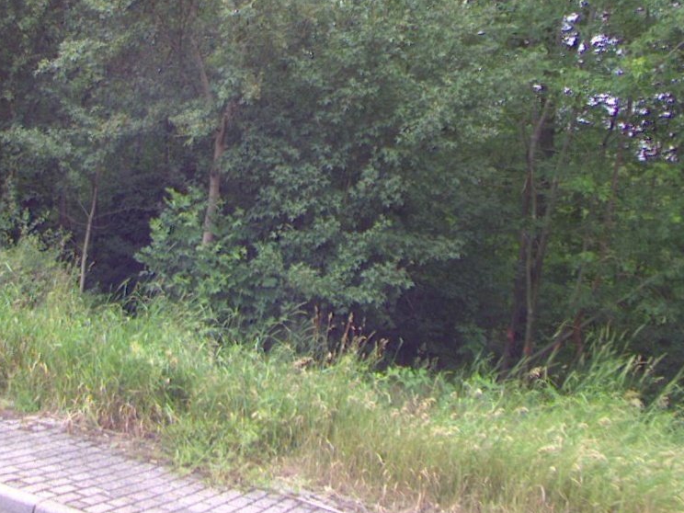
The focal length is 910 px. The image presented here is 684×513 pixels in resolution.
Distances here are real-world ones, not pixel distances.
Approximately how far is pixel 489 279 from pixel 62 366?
27.6 feet

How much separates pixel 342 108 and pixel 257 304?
9.21ft

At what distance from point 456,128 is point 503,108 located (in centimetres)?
54

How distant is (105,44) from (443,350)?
6.61 metres

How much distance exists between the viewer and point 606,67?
11703 millimetres

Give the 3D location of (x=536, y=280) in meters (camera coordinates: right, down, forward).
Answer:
(2.81, 0.35, 14.41)

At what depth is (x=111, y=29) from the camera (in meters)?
12.7

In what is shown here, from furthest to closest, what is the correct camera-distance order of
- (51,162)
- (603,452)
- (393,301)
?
(51,162), (393,301), (603,452)

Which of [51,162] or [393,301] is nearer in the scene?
[393,301]

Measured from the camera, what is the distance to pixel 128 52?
1118 centimetres

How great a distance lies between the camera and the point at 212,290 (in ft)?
33.5

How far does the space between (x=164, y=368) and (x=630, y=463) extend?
9.06 feet

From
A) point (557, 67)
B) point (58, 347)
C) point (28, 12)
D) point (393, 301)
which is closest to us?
point (58, 347)

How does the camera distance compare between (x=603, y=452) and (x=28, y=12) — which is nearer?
(x=603, y=452)

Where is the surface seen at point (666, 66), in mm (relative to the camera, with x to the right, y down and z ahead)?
(3323, -1927, 10355)

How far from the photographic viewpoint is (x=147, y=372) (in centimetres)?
594

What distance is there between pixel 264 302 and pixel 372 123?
234cm

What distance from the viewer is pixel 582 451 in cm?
558

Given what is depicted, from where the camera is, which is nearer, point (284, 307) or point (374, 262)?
point (284, 307)

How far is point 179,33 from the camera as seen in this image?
1101cm

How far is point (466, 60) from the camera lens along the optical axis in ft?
35.6

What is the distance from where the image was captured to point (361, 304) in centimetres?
1045

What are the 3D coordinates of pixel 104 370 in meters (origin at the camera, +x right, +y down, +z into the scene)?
(-1.61, 0.75, 6.02)
